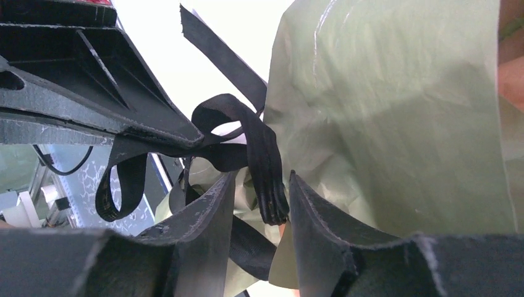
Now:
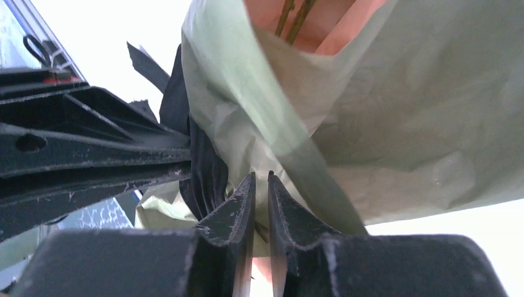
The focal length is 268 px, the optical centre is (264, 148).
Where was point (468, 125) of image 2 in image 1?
out of view
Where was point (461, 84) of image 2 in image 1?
out of view
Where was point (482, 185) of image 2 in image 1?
out of view
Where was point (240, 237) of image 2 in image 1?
on the gripper
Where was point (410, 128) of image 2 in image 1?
out of view
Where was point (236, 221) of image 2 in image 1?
on the gripper
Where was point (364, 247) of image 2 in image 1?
on the gripper
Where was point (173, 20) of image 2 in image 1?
out of view
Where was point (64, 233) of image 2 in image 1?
on the gripper
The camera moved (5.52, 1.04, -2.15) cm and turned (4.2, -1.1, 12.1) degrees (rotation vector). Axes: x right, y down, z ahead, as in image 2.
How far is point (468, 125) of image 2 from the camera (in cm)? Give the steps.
Same point in image 1: out of view, so can't triangulate
Estimated depth ≈ 12.4 cm
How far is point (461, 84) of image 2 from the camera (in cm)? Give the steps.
Same point in image 1: out of view, so can't triangulate
Estimated depth ≈ 12.4 cm
